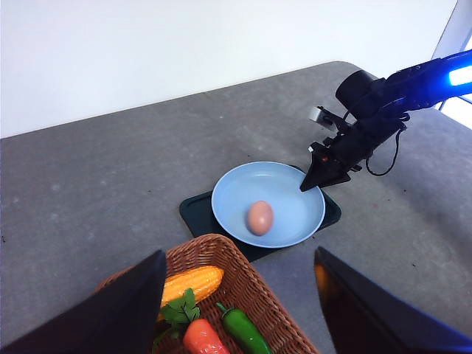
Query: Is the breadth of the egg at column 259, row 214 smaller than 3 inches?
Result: Yes
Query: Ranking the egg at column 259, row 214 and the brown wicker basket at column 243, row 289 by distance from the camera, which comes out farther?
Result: The egg
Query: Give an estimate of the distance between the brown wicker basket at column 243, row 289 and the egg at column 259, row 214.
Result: 0.157 metres
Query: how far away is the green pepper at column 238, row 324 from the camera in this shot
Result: 0.416 metres
